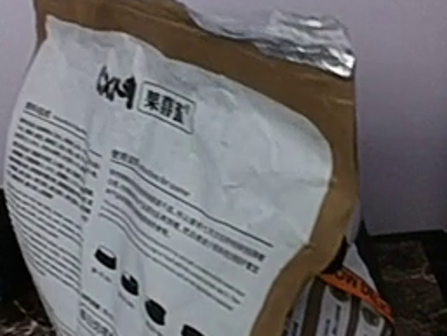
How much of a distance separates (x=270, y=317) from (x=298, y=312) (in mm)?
58

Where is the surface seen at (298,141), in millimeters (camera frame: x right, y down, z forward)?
(28, -10, 220)

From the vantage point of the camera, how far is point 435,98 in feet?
1.746

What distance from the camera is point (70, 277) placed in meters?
0.328

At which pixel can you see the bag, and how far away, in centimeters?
(188, 265), 25.2 centimeters

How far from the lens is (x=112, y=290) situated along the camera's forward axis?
294 millimetres

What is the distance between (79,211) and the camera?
32.1 centimetres

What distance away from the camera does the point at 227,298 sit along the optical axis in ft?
0.752

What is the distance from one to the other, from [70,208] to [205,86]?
0.408 ft

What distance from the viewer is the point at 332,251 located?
0.715 feet

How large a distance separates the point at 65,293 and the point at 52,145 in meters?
0.086

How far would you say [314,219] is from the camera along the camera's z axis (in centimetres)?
22.2

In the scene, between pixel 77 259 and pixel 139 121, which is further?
pixel 77 259

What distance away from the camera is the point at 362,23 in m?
0.499

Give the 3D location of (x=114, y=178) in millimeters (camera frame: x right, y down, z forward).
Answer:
(-56, 5, 300)

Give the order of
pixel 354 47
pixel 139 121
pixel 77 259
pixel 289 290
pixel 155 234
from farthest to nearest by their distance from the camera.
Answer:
pixel 354 47
pixel 77 259
pixel 139 121
pixel 155 234
pixel 289 290

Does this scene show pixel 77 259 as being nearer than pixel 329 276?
No

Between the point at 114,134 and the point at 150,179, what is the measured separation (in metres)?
0.038
